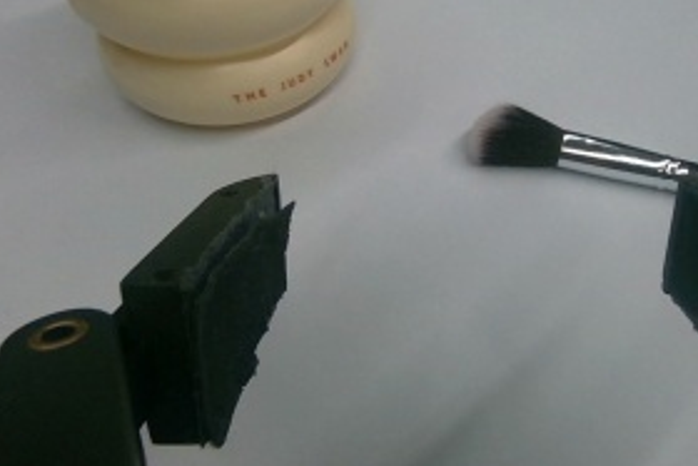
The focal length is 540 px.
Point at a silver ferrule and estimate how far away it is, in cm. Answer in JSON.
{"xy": [594, 155], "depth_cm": 20.6}
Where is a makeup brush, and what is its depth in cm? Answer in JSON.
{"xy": [514, 140], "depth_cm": 20.5}
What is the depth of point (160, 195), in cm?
19.6
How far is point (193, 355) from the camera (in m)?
0.065
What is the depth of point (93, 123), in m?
0.217
